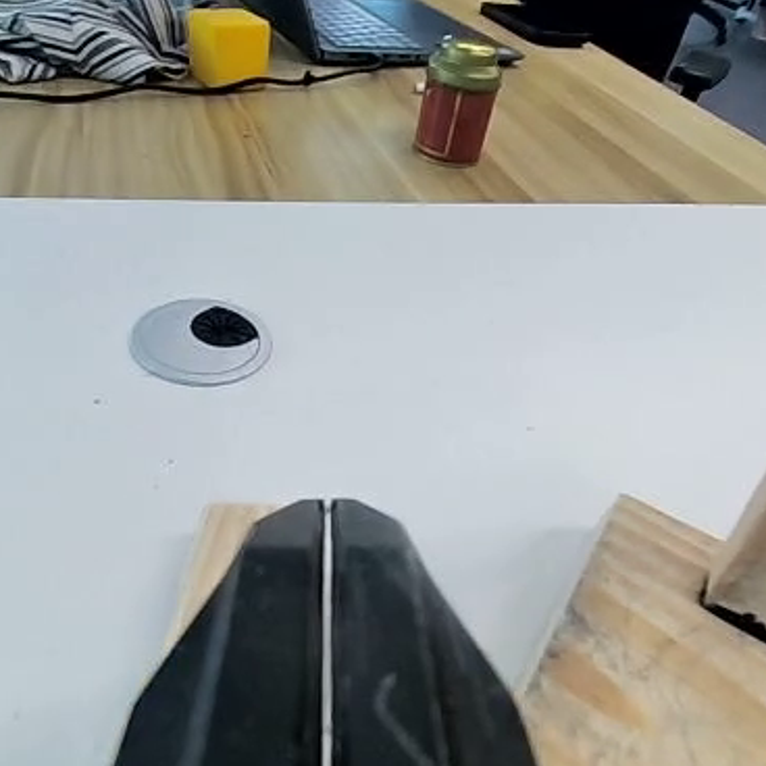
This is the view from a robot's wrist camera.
Please work out how wide the yellow block at pixel <230, 42> is. I need it in meters.
Answer:
0.06 m
How broad is the red jar at pixel <456, 98>? I need it in meters.
Answer:
0.05 m
